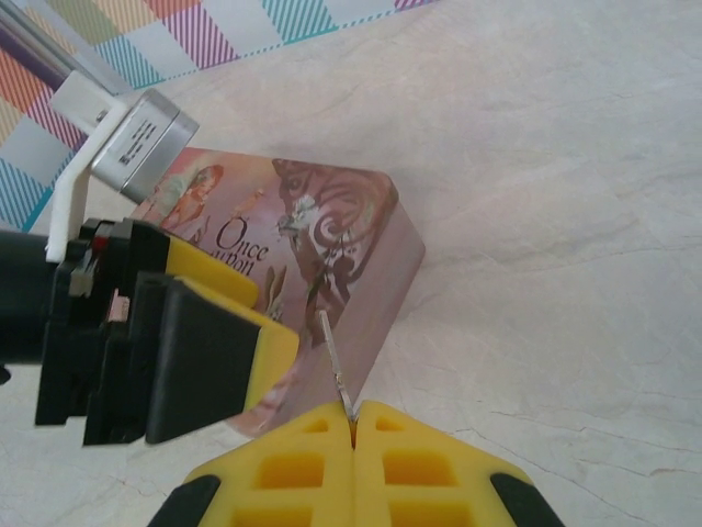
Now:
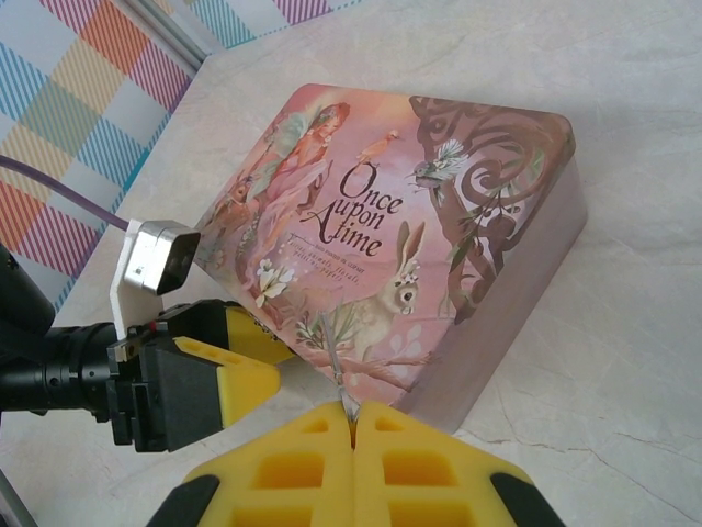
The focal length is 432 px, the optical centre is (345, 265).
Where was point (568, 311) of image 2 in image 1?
[450, 315]
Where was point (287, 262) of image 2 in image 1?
hidden
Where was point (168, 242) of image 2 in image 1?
moved
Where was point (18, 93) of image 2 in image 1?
out of view
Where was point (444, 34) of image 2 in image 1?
[340, 83]
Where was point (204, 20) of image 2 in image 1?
[110, 61]
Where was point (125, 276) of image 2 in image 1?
moved
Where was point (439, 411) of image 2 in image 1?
hidden
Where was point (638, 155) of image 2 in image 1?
[496, 185]
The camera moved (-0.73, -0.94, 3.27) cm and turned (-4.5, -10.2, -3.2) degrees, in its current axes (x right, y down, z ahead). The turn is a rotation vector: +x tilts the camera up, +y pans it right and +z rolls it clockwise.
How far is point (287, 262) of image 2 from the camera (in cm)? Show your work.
In image 1: hidden, so can't triangulate
Estimated depth: about 26.9 cm
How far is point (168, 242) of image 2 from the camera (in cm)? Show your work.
In image 1: it moved, so can't triangulate
Estimated depth: about 26.7 cm
